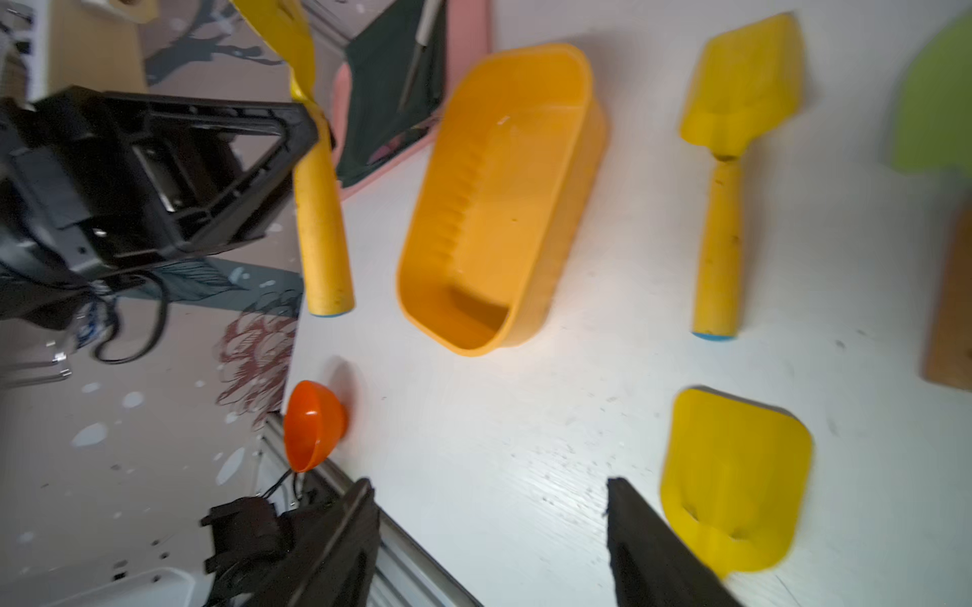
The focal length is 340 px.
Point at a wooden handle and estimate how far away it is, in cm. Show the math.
Pixel: (720, 260)
Edges: (714, 340), (731, 160)
Size in pixels = sqrt((731 - 714)^2 + (340 - 160)^2) = 181 px
Real size: about 10.6 cm
Distance from the camera = focal length * real size / size in pixels = 340 * 10.6 / 181 = 19.9 cm
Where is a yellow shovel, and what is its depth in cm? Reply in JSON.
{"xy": [747, 83], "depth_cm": 21.4}
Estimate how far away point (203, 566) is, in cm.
32.9
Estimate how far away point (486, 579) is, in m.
0.31
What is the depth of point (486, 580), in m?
0.31
